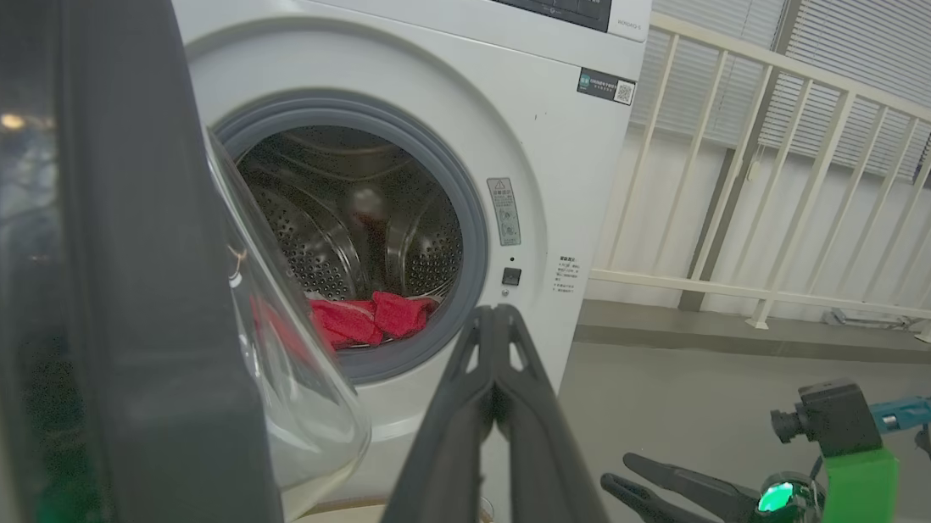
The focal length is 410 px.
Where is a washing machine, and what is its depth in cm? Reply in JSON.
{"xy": [415, 78], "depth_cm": 40.4}
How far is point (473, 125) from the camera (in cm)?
43.4
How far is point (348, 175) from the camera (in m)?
0.752
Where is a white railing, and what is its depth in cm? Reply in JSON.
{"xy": [928, 269], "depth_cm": 168.3}
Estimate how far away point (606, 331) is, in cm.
149.8
